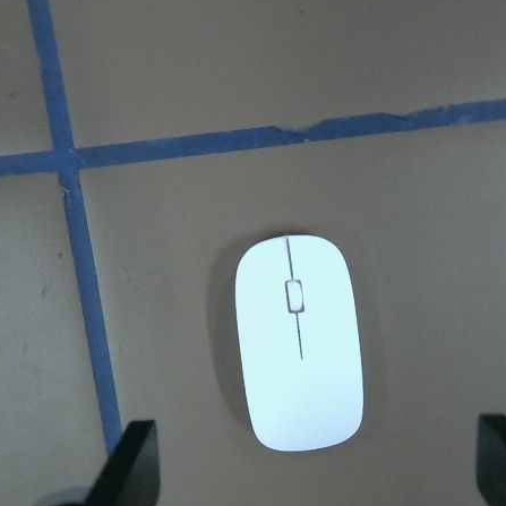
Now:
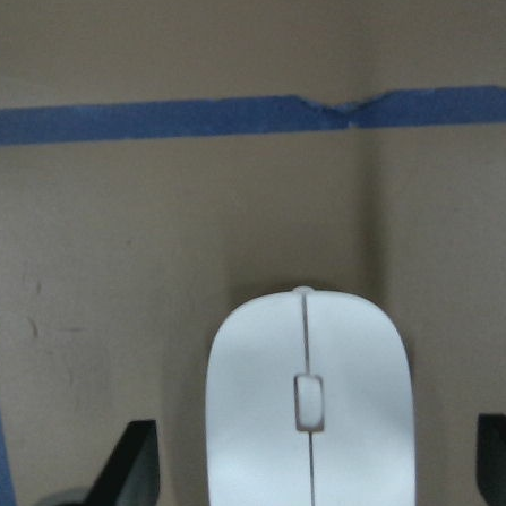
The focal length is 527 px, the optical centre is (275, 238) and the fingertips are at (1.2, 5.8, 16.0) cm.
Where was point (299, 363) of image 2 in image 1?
[287, 274]
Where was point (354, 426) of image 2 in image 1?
[322, 308]
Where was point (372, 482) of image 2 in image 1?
[334, 340]
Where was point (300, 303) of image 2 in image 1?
[285, 242]
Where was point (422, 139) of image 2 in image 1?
[346, 146]
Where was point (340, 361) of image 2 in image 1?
[310, 272]
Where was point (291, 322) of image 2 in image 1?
[281, 252]
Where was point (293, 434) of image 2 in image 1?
[286, 314]
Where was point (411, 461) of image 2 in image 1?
[356, 330]
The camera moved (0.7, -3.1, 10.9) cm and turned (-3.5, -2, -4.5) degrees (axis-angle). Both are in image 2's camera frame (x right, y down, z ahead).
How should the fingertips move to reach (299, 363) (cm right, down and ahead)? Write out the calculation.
In image 1: (287, 274)
Lens distortion: small
Without the rotation = (287, 274) rotated by (3.5, 2, 4.5) degrees = (304, 243)
Disparity in y = 243 - 363 = -120 px
Pixels from centre = 243 - 238 = 5 px
Depth = (focal length · move down - pixels from centre · move ahead) / disparity = (527 · (-3.1) - 5 · 10.9) / (-120) = (-1633.7 - 54.5) / (-120) = -1688.2 / (-120) = 14.1 cm
Right of the camera = (x - centre x) · depth / focal length = (299 - 275) · 14.1 / 527 = 0.6 cm
Down from the camera = (y - centre y) · depth / focal length = (363 - 238) · 14.1 / 527 = 3.3 cm
Offset = (right, down, depth) - fingertips = (0.6, 3.3, 14.1) - (1.2, 5.8, 16.0) = (-0.6, -2.5, -1.9) cm
Between the fingers? no
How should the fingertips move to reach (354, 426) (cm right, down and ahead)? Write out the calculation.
In image 1: (322, 308)
Lens distortion: small
Without the rotation = (322, 308) rotated by (3.5, 2, 4.5) degrees = (336, 280)
Disparity in y = 280 - 426 = -146 px
Pixels from centre = 280 - 238 = 42 px
Depth = (focal length · move down - pixels from centre · move ahead) / disparity = (527 · (-3.1) - 42 · 10.9) / (-146) = (-1633.7 - 457.8) / (-146) = -2091.5 / (-146) = 14.3 cm
Right of the camera = (x - centre x) · depth / focal length = (354 - 275) · 14.3 / 527 = 2.1 cm
Down from the camera = (y - centre y) · depth / focal length = (426 - 238) · 14.3 / 527 = 5.1 cm
Offset = (right, down, depth) - fingertips = (2.1, 5.1, 14.3) - (1.2, 5.8, 16.0) = (0.9, -0.7, -1.7) cm
Between the fingers? yes
